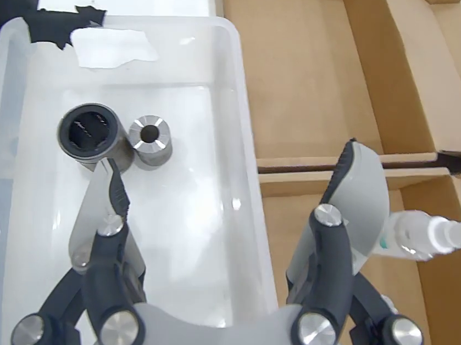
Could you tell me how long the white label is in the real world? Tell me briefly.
7.3 cm or so.
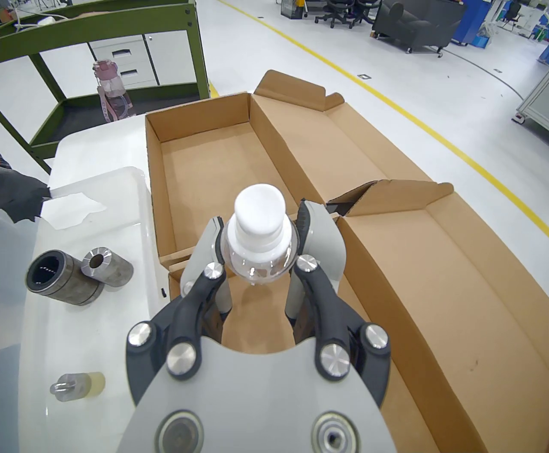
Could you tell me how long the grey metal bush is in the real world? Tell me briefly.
6.1 cm or so.
